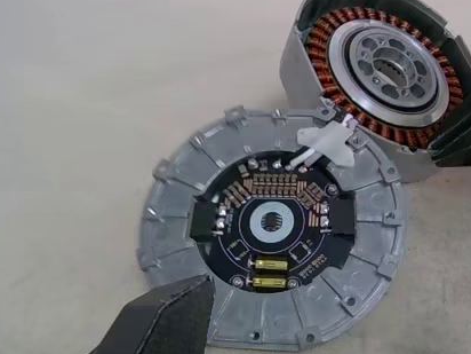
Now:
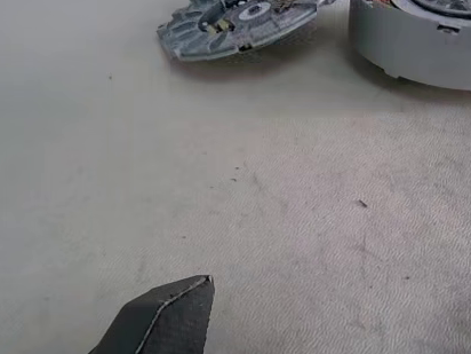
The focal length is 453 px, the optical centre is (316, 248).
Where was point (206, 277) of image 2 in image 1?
on the gripper
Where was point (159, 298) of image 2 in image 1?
on the gripper
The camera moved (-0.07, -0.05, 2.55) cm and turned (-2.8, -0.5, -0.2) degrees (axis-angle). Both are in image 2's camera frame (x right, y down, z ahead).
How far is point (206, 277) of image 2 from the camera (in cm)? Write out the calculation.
Match in image 1: it moves with the camera, so can't triangulate
Depth ~ 10.1 cm
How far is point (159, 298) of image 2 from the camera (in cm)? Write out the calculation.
Match in image 1: it moves with the camera, so can't triangulate
Depth ~ 7.8 cm
